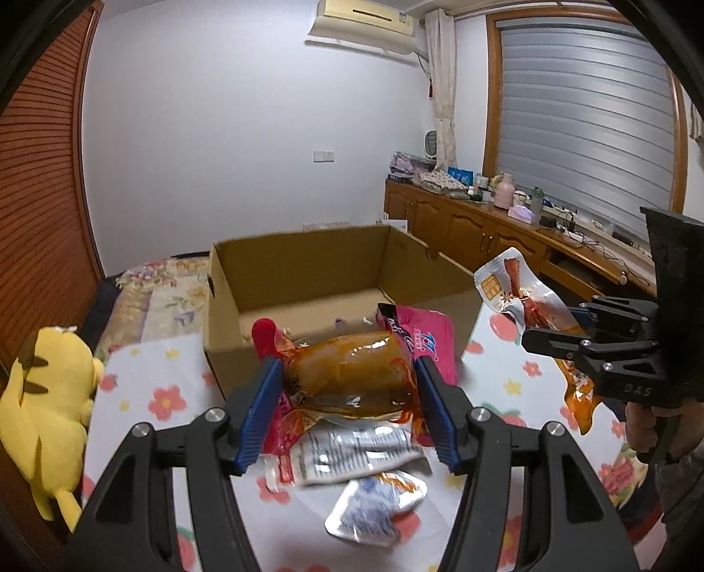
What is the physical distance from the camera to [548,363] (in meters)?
0.34

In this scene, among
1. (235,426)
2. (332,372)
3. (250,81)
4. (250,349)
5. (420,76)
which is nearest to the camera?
(235,426)

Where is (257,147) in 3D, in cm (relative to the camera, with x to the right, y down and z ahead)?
(-65.7, -104.1, 165.8)

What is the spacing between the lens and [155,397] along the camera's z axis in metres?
0.25

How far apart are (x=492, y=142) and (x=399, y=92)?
0.91 m

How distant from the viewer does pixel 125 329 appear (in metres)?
0.62

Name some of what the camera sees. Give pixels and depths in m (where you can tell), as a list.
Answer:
- open cardboard box (304,263): 0.429 m
- yellow plush toy (48,404)
- wooden cabinet (505,229): 1.281 m
- floral sheet (505,378): 0.318 m
- clear brown window (352,369)

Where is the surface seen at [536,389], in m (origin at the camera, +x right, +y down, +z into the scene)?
(0.263, 0.136, 0.296)

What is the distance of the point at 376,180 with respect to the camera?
2.20m

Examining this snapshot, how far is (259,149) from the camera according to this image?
65.92 inches

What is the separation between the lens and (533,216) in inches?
48.32

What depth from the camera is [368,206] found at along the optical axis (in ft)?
7.54

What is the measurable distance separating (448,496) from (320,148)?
2.14m

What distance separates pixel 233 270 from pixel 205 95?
1.78 m

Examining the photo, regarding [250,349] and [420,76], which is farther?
[420,76]

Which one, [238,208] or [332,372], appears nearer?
[332,372]

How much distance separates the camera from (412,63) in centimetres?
170.0

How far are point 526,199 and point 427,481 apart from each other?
172.5cm
